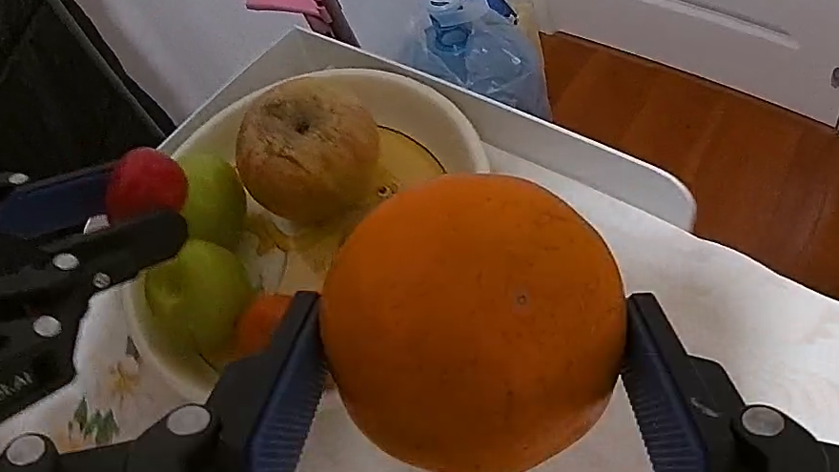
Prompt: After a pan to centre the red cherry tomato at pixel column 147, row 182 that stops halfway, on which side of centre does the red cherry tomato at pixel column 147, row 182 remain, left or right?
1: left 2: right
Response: 1: left

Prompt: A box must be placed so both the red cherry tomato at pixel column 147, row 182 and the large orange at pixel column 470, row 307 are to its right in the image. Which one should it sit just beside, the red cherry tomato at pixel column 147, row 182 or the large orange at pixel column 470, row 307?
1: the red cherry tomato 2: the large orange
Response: 1: the red cherry tomato

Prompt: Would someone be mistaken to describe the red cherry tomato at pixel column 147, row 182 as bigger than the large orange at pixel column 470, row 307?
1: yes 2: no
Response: 1: yes

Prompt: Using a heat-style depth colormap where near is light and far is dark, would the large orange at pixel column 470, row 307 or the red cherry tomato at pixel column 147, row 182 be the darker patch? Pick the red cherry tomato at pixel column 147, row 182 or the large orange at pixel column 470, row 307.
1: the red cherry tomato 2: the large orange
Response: 1: the red cherry tomato

